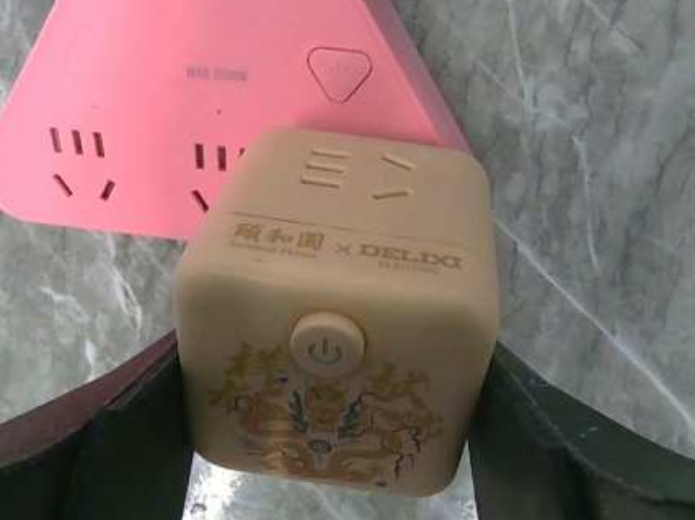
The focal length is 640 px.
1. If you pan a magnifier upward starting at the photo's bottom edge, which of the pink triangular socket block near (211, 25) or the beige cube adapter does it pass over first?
The beige cube adapter
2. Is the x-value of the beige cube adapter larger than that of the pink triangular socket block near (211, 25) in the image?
Yes
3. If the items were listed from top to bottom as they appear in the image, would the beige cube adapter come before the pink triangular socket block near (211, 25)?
No
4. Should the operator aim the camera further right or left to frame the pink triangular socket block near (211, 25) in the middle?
Left
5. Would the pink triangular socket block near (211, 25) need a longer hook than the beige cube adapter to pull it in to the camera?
Yes
